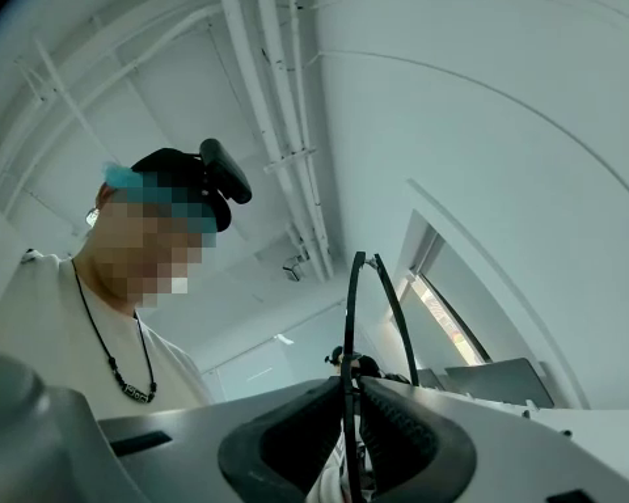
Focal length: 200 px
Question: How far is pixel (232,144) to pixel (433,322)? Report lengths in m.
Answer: 2.536

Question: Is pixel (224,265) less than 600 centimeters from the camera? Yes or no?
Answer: yes

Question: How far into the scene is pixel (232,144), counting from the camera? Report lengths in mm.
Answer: 1901

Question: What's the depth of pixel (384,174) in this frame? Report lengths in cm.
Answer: 105.4

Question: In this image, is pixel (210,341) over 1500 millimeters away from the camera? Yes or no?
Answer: yes

